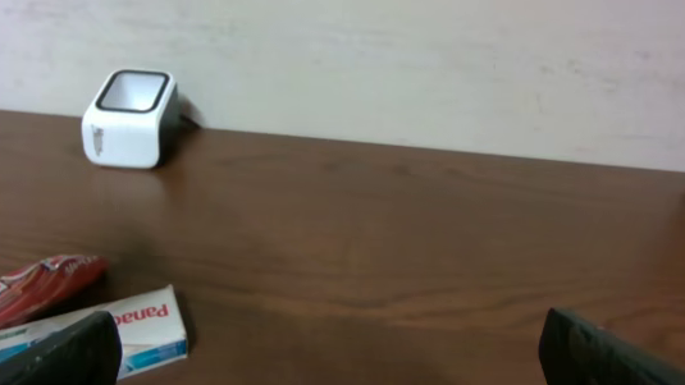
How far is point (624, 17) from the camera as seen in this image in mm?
529

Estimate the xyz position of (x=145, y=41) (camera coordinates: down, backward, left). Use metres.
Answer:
(-0.200, -0.538, 0.261)

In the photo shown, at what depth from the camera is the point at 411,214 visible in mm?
448

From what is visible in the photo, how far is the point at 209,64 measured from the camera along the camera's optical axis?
1.811 ft

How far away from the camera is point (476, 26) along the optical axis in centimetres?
53.1

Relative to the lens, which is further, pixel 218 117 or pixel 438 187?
pixel 218 117

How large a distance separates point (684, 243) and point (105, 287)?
1.863ft

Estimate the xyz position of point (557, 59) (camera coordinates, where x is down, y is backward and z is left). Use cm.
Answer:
(-17.3, -55.2, -28.0)

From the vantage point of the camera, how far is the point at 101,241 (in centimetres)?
35.7

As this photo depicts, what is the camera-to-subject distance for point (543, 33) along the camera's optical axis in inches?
21.12

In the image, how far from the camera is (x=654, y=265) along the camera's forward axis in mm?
414

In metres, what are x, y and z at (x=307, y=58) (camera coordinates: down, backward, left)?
(-0.177, -0.548, 0.046)

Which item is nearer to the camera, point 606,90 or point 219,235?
point 219,235

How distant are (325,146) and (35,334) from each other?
40.3 centimetres

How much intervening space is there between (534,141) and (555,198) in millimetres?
123

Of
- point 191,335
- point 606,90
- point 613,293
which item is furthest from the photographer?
point 606,90

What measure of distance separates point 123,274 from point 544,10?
1.814ft

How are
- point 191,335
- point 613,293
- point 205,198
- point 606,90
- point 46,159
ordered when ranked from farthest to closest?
point 606,90, point 46,159, point 205,198, point 613,293, point 191,335

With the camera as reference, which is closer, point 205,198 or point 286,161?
point 205,198

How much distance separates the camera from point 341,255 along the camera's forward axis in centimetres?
37.7

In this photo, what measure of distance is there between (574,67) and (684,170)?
24.9cm

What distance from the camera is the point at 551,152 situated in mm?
613

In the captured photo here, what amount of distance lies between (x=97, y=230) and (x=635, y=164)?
704mm
